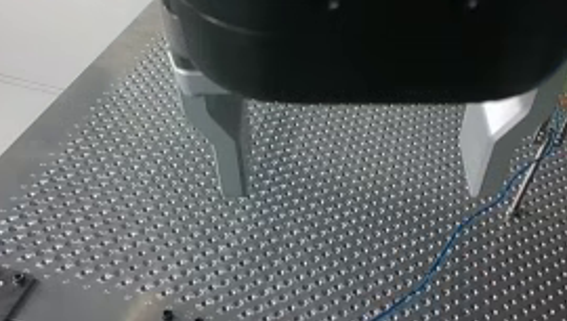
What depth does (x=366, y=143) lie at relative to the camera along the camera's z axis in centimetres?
84.2

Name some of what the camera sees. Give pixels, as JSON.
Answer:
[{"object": "clip post", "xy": [547, 147]}, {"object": "cable", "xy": [404, 298]}]

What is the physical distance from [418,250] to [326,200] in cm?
12.2

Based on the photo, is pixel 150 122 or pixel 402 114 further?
pixel 402 114

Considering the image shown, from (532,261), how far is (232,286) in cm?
33.9

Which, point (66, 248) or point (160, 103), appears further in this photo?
point (160, 103)

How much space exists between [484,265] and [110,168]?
437mm

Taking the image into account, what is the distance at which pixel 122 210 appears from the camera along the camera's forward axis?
69.8 cm

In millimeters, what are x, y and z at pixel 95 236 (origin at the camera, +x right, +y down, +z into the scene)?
(-193, 78, 666)

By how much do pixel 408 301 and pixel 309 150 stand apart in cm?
25.1

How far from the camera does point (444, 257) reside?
0.685 m

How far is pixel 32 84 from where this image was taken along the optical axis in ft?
6.489

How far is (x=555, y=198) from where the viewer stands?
80.2 cm

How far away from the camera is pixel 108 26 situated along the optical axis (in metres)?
1.779

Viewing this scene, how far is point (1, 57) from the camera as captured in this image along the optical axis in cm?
193.8

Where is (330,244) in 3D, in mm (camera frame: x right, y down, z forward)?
(52, 92, 693)

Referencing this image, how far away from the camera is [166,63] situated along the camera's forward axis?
3.054 ft
